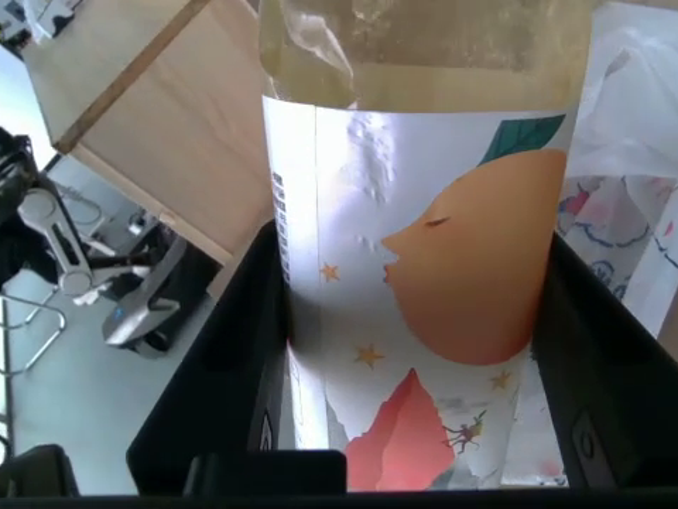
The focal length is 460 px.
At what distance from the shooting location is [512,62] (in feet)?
0.222

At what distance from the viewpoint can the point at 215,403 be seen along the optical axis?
0.243 ft

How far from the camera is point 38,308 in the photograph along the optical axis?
3.178m

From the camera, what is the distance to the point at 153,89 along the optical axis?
0.587 meters

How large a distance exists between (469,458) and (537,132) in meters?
0.079

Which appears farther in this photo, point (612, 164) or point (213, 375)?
point (612, 164)

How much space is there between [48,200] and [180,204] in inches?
50.07

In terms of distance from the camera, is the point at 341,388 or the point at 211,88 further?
the point at 211,88

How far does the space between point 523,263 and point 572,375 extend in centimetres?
2.2

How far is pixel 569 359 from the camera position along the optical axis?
8.4 centimetres

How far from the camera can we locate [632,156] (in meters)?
0.349

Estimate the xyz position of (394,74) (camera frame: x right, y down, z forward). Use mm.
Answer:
(8, -27, 68)

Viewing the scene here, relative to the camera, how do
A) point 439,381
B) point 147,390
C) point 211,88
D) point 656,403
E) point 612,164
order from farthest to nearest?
point 147,390
point 211,88
point 612,164
point 439,381
point 656,403

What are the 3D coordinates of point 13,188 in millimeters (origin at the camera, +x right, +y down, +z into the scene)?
(-1033, -210, 1520)

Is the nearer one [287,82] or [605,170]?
[287,82]

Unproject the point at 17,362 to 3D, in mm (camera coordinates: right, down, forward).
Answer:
(-1995, 673, 2979)

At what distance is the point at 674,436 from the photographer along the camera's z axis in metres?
0.063

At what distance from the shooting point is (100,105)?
56.7cm

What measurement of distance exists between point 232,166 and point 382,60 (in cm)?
63.6

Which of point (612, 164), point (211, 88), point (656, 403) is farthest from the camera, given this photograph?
point (211, 88)

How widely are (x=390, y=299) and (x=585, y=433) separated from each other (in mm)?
41

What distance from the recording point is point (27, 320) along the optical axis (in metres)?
3.229
